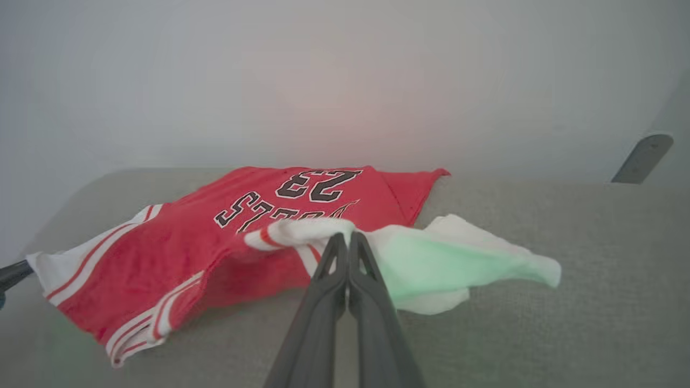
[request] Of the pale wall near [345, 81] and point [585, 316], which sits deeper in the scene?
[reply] The pale wall near [345, 81].
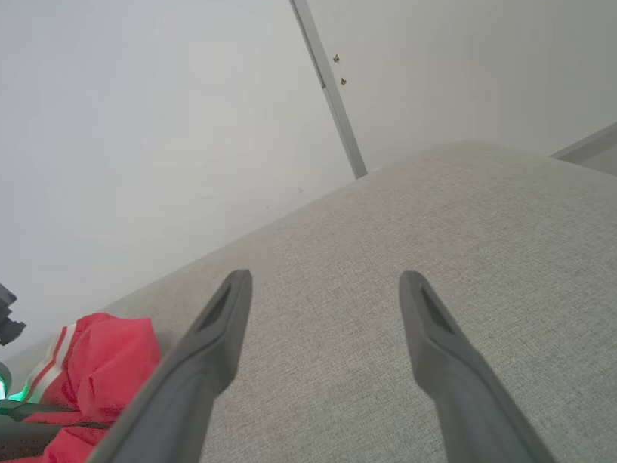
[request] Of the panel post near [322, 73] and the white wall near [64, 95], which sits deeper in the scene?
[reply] The panel post.
